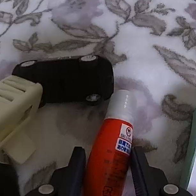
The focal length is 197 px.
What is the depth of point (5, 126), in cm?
9.9
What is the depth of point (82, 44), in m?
0.17
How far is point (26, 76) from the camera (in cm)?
12.6
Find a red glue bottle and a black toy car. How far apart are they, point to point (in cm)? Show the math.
Red glue bottle: pixel (113, 151), depth: about 11.1 cm
Black toy car: pixel (70, 82), depth: about 12.8 cm
Gap in the image plane: about 5.0 cm
Depth gap = 12.8 - 11.1 = 1.7 cm
Total distance = sqrt(gap in the image plane^2 + depth gap^2) = sqrt(5.0^2 + 1.7^2) = 5.3 cm
